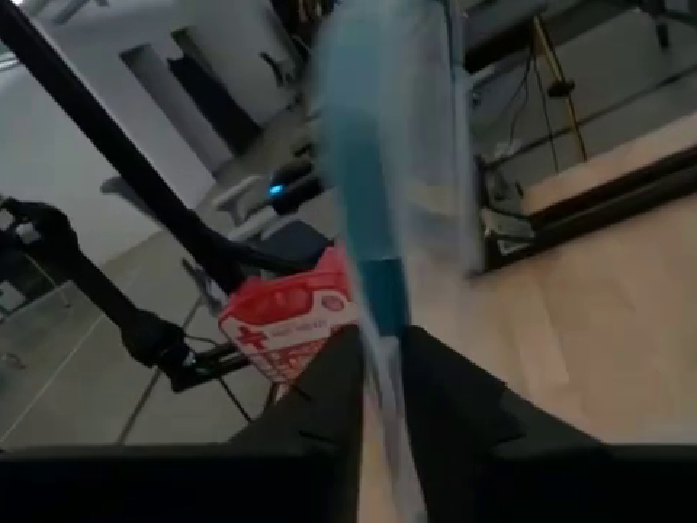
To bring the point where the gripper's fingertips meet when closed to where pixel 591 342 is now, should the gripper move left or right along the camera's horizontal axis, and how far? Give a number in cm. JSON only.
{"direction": "right", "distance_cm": 25.3}

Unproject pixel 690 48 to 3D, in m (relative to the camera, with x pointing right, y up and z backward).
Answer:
(1.836, 1.143, -2.562)

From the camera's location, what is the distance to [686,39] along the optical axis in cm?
266.1

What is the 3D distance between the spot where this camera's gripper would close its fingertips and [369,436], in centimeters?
50.5

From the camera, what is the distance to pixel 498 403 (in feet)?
0.226

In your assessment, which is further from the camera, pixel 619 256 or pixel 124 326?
pixel 124 326

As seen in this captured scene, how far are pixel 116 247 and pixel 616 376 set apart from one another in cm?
519.1

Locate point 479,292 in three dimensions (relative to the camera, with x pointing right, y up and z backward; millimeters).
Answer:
(186, -44, -674)

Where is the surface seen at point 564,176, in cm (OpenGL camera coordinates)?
(35.8, 14.1, -79.1)

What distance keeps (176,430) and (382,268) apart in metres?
2.385

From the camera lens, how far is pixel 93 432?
2566mm

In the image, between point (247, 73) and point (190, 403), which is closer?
point (190, 403)

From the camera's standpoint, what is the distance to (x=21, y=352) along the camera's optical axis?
472.4 centimetres

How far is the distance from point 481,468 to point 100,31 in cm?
554.2

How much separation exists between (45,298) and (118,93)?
7.326 ft

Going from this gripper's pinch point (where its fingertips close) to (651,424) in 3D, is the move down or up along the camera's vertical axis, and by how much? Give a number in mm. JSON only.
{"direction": "down", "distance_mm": 123}

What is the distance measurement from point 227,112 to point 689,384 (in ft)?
14.764

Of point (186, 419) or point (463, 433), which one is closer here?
point (463, 433)

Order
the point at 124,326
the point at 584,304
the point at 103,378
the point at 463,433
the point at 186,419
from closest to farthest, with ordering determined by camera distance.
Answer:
the point at 463,433 → the point at 584,304 → the point at 124,326 → the point at 186,419 → the point at 103,378

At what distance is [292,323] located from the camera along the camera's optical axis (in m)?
0.635

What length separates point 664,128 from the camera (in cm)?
74.8

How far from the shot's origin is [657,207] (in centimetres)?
61.5

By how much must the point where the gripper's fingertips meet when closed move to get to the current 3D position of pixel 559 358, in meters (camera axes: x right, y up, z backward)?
(0.223, -0.086, -0.408)

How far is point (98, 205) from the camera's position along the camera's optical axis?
15.409 ft

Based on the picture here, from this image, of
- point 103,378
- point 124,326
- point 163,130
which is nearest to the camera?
point 124,326

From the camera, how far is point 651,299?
1.673 ft

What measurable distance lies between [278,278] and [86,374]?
3303 mm
